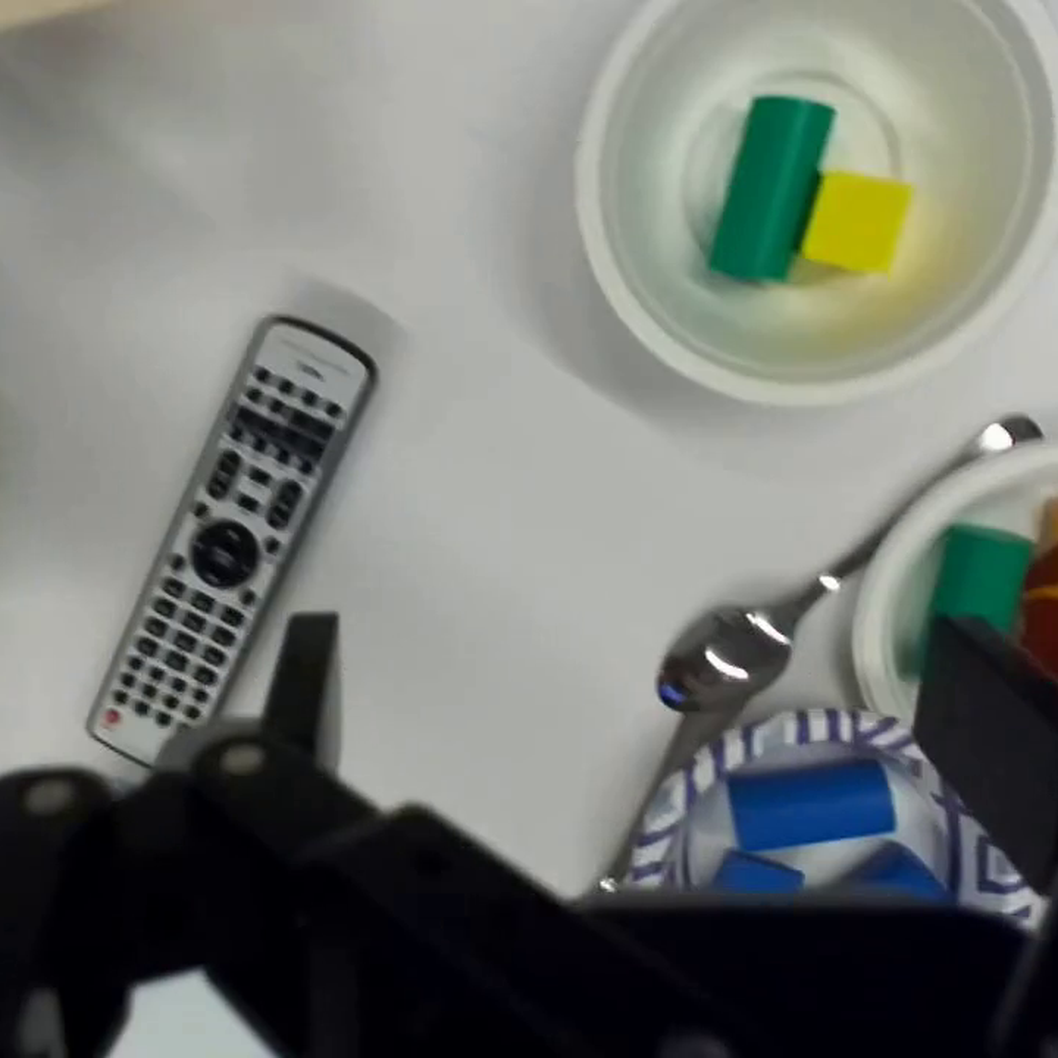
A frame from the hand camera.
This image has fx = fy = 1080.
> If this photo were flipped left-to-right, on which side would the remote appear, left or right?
right
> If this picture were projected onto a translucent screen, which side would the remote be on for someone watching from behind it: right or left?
right
